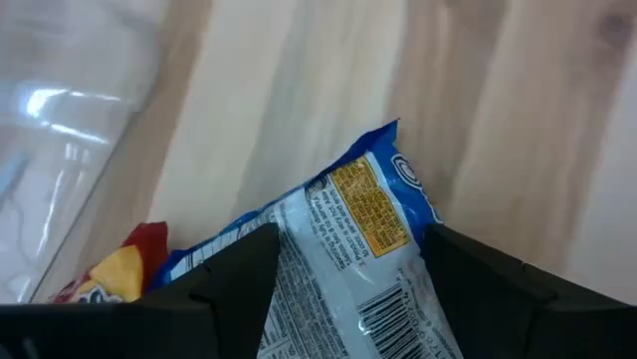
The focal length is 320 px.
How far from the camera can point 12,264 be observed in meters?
0.18

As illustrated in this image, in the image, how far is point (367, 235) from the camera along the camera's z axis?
0.10m

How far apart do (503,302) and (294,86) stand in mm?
116

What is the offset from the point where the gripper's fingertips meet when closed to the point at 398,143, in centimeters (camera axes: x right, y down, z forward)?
(2.2, -3.5, 2.5)

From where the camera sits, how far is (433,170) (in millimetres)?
131

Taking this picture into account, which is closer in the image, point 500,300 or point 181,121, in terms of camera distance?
point 500,300

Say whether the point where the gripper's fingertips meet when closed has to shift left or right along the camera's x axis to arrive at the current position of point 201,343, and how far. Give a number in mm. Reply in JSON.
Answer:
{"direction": "left", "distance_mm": 30}

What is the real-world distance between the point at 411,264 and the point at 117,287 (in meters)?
0.11

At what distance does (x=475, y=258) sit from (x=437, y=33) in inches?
3.75

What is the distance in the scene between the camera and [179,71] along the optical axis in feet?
0.53

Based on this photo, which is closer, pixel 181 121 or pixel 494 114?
pixel 494 114

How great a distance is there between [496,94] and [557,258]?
66mm

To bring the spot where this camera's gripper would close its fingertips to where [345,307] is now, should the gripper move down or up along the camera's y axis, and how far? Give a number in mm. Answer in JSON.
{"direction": "down", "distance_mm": 21}

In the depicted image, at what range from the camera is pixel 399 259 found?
0.10m

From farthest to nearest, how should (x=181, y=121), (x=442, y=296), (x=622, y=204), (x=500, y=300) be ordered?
(x=181, y=121) → (x=622, y=204) → (x=442, y=296) → (x=500, y=300)

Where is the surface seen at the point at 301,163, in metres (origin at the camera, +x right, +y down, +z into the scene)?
(-0.009, -0.009, 0.145)

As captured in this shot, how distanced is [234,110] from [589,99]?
0.473ft

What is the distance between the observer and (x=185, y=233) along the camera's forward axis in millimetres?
160

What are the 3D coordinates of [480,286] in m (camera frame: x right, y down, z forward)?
(0.037, 0.024, 0.075)

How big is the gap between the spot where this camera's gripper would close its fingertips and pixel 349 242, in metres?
0.006

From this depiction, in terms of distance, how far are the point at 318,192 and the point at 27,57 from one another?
195 millimetres

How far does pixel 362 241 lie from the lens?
0.10 metres

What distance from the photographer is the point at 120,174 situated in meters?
0.17

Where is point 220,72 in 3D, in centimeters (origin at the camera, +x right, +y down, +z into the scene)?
(-4.9, -5.3, 15.4)

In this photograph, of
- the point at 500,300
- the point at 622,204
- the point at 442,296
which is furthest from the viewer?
the point at 622,204

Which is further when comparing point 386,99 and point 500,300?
point 386,99

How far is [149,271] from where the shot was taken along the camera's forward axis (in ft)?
0.42
